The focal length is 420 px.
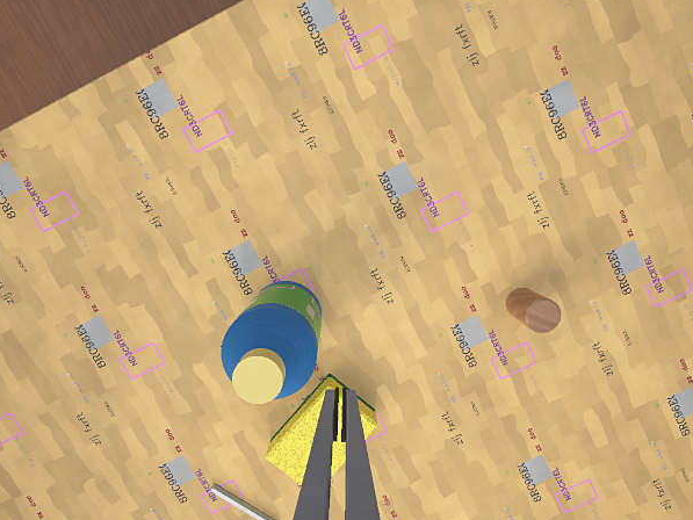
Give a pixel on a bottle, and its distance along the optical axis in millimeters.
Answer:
[273,342], 269 millimeters

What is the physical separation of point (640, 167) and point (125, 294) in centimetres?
46.8

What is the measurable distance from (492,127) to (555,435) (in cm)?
29.3

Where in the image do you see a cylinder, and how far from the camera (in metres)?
(533,310), 0.343 metres

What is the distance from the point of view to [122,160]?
0.36 m

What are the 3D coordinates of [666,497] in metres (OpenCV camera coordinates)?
(0.311, 0.230, 0.418)

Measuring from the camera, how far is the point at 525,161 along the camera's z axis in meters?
0.37

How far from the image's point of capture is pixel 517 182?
37.1 cm

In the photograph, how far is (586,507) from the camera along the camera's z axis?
418mm

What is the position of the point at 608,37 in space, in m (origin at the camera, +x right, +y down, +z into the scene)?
(0.219, -0.186, 0.354)

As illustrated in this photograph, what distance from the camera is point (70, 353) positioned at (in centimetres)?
38.7

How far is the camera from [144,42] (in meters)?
0.93

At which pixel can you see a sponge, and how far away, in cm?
(302, 428), 37.1 cm

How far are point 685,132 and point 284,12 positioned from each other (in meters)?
0.36

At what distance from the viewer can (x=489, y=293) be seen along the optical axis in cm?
38.5

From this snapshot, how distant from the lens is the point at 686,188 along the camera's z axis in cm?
37.4

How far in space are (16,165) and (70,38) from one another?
0.78m
